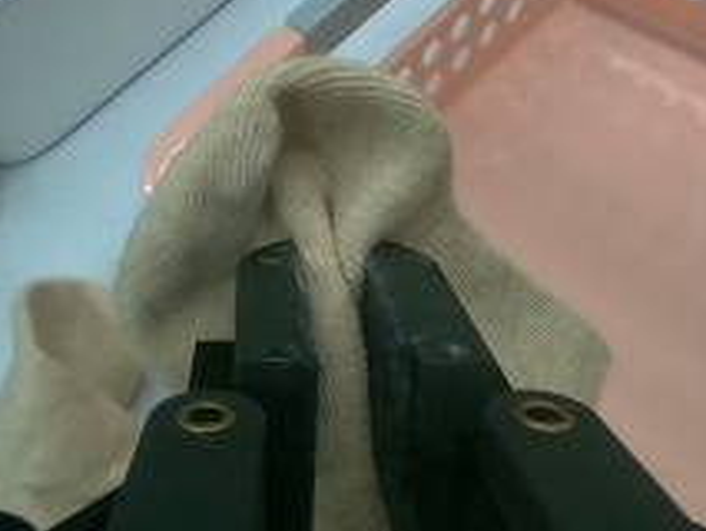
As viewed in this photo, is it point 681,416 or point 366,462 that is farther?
point 681,416

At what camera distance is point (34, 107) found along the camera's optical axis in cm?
28.1

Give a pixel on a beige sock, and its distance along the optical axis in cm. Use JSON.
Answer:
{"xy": [353, 131], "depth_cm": 12.1}

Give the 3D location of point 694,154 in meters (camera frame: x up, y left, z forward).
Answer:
(0.039, -0.119, 0.268)

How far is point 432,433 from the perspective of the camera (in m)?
0.08

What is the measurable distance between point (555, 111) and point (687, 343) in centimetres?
9.8

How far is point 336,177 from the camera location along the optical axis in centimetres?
12.3

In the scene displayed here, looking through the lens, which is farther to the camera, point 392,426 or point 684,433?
point 684,433

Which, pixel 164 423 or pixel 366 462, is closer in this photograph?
pixel 164 423

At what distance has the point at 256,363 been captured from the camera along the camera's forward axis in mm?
77

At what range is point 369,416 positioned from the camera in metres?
0.10

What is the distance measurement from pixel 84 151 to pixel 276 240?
8.47 inches

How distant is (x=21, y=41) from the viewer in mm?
255

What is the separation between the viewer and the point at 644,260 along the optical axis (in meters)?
0.25

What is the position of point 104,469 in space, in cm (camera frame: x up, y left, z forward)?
(-6.3, 7.6, 21.4)

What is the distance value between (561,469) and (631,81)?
0.25 meters

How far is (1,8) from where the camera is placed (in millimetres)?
239

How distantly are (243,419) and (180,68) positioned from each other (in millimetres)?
278
